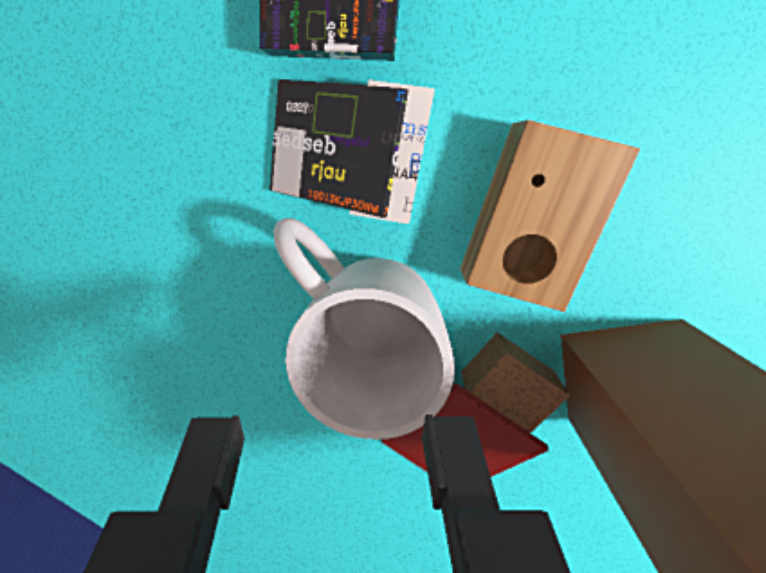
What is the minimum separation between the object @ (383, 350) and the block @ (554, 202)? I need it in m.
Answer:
0.02 m
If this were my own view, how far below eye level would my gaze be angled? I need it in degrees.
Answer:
71 degrees
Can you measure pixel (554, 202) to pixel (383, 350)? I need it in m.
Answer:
0.13 m
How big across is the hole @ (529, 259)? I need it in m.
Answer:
0.03 m
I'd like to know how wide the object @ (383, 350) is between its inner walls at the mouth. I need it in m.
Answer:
0.07 m
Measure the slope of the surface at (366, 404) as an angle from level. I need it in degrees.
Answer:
88 degrees
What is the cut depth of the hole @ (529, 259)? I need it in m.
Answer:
0.02 m
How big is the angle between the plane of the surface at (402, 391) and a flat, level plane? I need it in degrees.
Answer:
87 degrees
